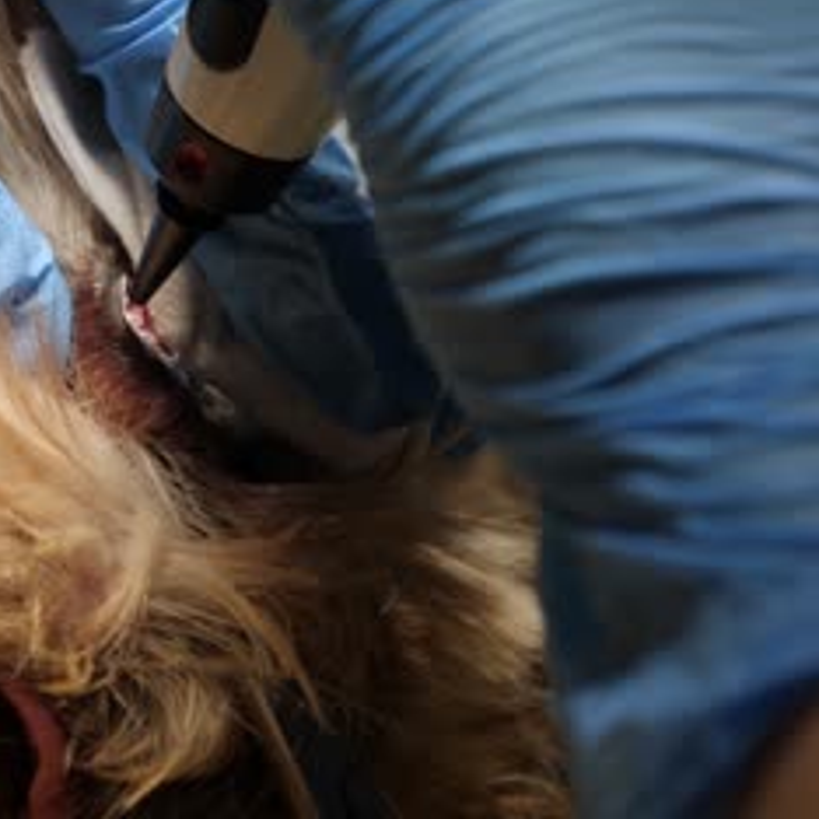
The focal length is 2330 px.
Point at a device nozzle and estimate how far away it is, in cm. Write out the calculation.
Position in the image: (159, 257)
Opposite edges: (134, 302), (180, 222)
Span in pixels = sqrt((180 - 134)^2 + (302 - 222)^2) = 92 px
True span: about 1.5 cm
Depth = focal length * true span / span in pixels = 2330 * 1.5 / 92 = 38.0 cm
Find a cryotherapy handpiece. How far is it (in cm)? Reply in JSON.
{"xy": [225, 117], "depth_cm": 35.5}
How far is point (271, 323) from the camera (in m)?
0.406
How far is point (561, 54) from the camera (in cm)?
27.7
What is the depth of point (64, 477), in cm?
37.2
